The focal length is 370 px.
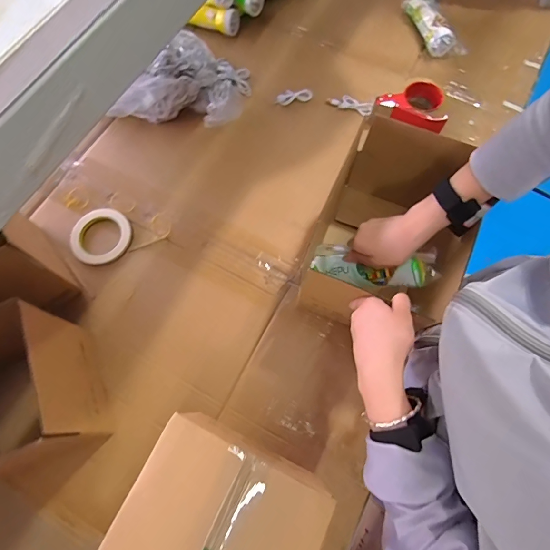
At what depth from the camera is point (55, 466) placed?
559mm

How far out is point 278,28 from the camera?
900 mm

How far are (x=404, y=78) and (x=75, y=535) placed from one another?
1032mm

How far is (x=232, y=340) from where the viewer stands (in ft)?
2.062

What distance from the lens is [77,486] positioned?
55.8cm

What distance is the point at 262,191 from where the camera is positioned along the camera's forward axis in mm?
733

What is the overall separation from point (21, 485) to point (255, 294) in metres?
0.453

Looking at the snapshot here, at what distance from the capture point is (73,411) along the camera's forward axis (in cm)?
48.4

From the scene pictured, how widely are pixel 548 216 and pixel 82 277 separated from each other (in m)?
0.775

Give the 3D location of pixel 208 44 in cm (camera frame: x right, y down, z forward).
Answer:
(-15.5, -54.0, 86.9)

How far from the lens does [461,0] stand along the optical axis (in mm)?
919

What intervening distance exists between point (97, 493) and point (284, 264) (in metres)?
0.462

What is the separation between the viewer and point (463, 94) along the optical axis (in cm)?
81.2

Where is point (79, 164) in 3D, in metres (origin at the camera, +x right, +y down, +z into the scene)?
(-0.397, -0.224, 0.754)

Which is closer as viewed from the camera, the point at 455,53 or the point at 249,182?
the point at 249,182

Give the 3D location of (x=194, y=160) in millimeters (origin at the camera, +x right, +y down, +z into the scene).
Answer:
(-164, -233, 754)

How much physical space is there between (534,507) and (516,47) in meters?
1.002

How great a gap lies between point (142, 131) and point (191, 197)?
0.665 ft

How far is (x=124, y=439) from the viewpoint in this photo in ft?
1.890

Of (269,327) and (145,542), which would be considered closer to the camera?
(145,542)

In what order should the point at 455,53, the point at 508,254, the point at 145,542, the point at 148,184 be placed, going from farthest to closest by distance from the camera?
the point at 455,53
the point at 148,184
the point at 508,254
the point at 145,542

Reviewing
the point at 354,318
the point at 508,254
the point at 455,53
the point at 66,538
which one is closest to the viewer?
the point at 354,318
